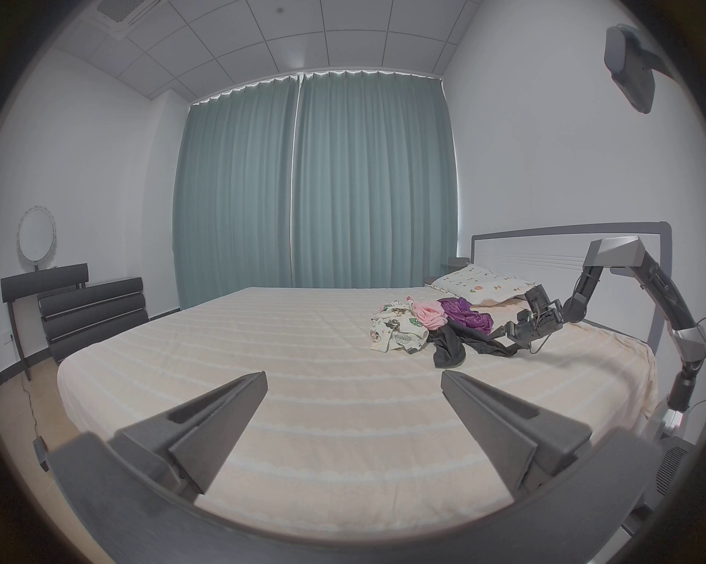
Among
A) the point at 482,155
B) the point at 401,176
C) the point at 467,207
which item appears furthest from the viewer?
the point at 401,176

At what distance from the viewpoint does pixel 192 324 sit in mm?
658

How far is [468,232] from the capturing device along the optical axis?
159.7 centimetres

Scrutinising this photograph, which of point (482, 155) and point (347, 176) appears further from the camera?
point (347, 176)

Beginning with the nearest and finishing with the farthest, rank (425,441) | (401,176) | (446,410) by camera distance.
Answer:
(425,441) < (446,410) < (401,176)

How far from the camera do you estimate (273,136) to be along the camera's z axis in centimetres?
164.9

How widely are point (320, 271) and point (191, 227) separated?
169.5cm

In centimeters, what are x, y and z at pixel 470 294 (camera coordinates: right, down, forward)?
(66.8, 6.9, 97.5)

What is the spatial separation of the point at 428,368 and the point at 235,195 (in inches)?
90.14

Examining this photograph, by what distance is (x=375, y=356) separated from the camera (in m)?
0.498

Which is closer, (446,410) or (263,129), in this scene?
(446,410)

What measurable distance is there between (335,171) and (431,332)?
1.752 metres

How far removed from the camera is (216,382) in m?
0.345

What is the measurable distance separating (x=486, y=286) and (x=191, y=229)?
2909 mm

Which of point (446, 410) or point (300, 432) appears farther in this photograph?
point (446, 410)

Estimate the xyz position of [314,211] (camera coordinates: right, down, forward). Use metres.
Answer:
(-0.367, -0.696, 1.788)

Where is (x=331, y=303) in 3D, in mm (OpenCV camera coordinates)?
(-117, 122, 1063)

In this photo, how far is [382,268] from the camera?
6.139 feet

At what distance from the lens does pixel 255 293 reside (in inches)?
51.30

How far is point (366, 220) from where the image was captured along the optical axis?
1797mm

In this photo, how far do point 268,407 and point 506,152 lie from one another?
5.968ft

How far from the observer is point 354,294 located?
52.85 inches

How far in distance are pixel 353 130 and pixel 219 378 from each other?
2228 mm
